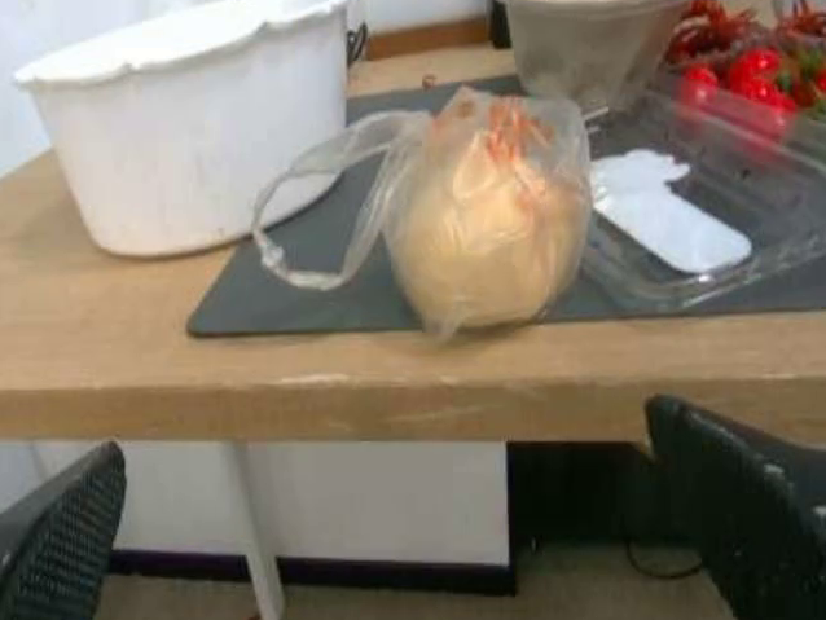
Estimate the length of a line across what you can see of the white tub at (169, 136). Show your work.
Actual size ≈ 18.3 cm
Edge pixels: (63, 169), (344, 83)
Apparent size = √((344 - 63)² + (169 - 83)²) = 294 px
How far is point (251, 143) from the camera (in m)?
0.37
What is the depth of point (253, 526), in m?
1.08
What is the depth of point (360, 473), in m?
1.07
